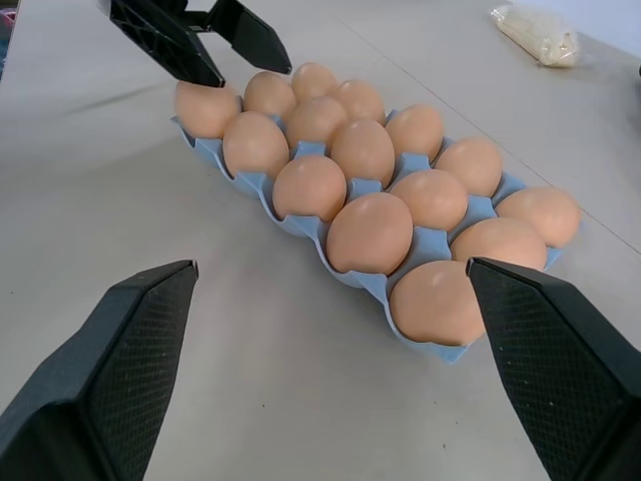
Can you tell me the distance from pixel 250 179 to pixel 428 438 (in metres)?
0.168

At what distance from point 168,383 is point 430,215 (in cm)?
18.2

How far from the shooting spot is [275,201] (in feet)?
0.764

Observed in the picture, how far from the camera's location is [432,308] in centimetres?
18.0

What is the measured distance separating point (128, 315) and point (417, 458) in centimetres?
14.2

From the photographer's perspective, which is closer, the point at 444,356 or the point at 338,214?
the point at 444,356

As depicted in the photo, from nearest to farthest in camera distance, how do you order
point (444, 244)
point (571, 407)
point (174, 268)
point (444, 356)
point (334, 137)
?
point (571, 407)
point (174, 268)
point (444, 356)
point (444, 244)
point (334, 137)

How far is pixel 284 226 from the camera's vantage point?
0.768 feet

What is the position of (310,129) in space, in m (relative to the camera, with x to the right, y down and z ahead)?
(-0.003, -0.074, 0.266)

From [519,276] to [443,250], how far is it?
13.2cm

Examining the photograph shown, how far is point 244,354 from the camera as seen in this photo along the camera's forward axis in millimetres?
194

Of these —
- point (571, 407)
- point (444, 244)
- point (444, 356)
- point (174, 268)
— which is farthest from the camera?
point (444, 244)

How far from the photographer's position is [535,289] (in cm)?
7.4

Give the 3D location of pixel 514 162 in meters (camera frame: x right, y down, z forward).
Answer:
(0.170, -0.066, 0.334)

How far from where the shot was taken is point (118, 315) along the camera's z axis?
0.067m

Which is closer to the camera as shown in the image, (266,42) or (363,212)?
(363,212)

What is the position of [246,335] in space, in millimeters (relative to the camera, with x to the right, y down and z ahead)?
(-35, 49, 201)

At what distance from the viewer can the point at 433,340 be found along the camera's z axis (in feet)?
0.585

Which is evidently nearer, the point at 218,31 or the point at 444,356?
the point at 444,356

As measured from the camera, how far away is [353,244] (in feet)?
0.660

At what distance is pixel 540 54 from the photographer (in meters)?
0.492

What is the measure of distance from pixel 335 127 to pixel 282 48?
73 mm

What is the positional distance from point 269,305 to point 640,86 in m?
0.519
